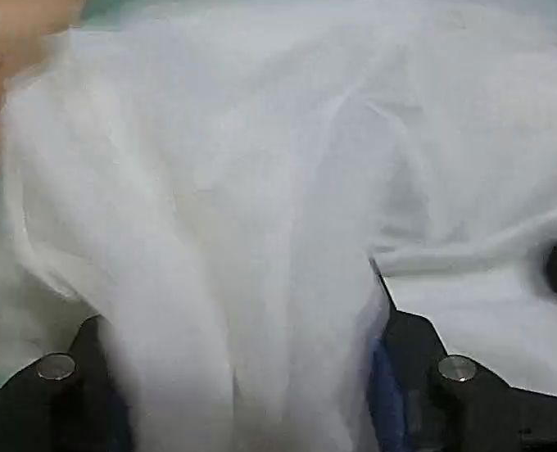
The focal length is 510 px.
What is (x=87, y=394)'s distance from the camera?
3.21 inches

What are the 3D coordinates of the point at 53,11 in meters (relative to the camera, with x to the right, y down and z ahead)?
(-0.529, -0.485, 1.019)

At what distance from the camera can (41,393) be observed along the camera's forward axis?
0.249 ft

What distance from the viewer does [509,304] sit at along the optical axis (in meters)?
0.128

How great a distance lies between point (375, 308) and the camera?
0.109 meters

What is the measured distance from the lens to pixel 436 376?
0.084 meters

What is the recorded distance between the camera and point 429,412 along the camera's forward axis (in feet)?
0.264

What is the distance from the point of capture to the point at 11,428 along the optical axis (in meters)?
0.067

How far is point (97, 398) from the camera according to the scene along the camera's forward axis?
81mm

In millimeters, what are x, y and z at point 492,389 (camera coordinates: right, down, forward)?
(37, 30, 80)

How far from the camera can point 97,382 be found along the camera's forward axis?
84 mm
